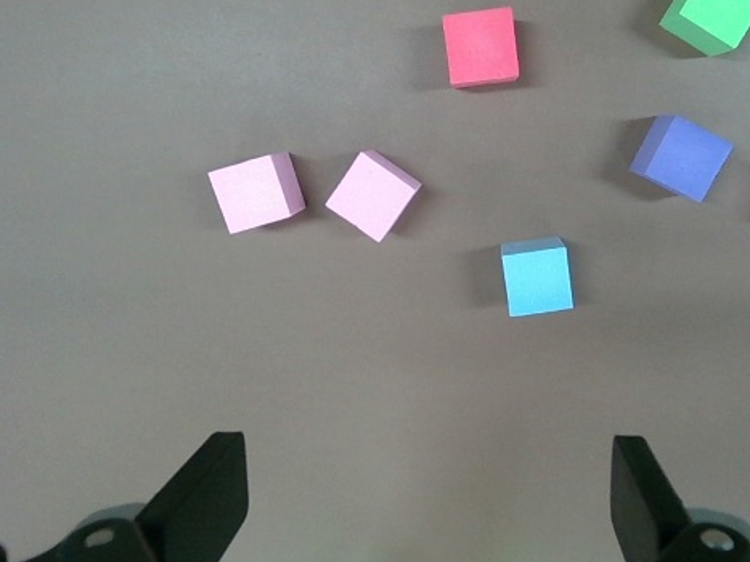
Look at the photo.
Question: To touch the pink block near column 375, row 190 and then the purple block near column 257, row 190, should the gripper travel to the right or left?
Answer: Left

Question: Were the pink block near column 375, row 190 swapped with the purple-blue block near column 681, row 156, would the pink block near column 375, row 190 move toward the left side of the frame?
Answer: No

Question: Suppose the image is mirrored so that its top and bottom trade places. Is the purple-blue block near column 681, row 156 then on the right or left side?
Answer: Right

